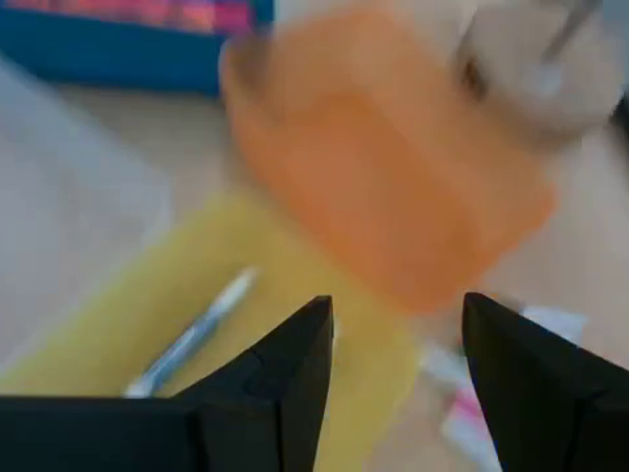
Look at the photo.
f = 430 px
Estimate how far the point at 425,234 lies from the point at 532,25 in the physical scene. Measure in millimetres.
Around 205 millimetres, point to point.
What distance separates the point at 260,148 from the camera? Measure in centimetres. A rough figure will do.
Looks like 29 centimetres.
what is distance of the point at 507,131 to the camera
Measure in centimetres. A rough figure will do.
33 centimetres or so.
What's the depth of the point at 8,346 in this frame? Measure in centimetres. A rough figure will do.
Approximately 23 centimetres.
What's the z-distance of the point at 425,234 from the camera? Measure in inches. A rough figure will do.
11 inches.
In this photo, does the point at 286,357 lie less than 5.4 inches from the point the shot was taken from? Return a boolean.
true
